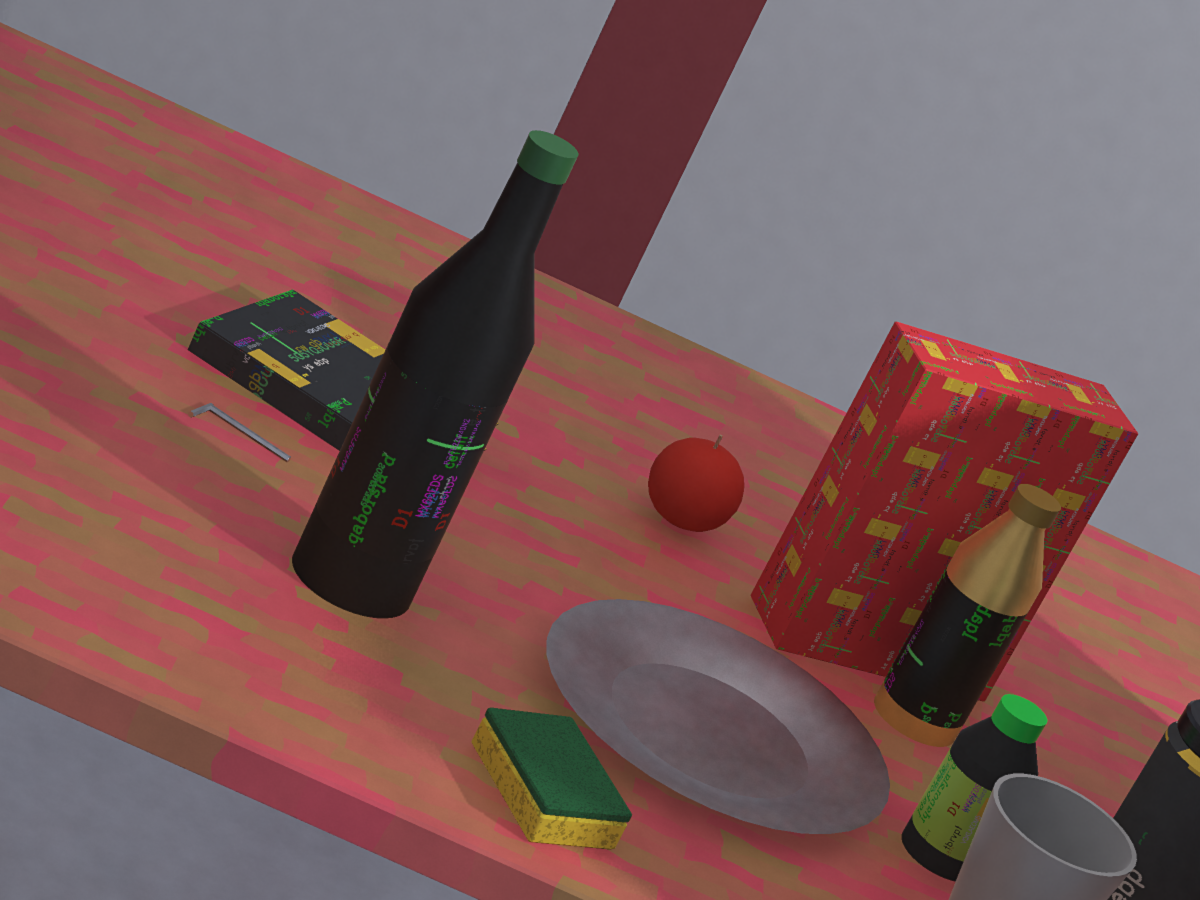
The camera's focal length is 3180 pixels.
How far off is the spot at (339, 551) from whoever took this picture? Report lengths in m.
roughly 1.84 m
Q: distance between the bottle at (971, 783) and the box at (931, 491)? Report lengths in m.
roughly 0.23 m
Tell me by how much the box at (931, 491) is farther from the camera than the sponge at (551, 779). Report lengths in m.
roughly 0.27 m
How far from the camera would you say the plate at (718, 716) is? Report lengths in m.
roughly 1.93 m
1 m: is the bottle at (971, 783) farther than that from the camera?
yes
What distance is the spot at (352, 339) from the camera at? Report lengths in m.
roughly 2.13 m
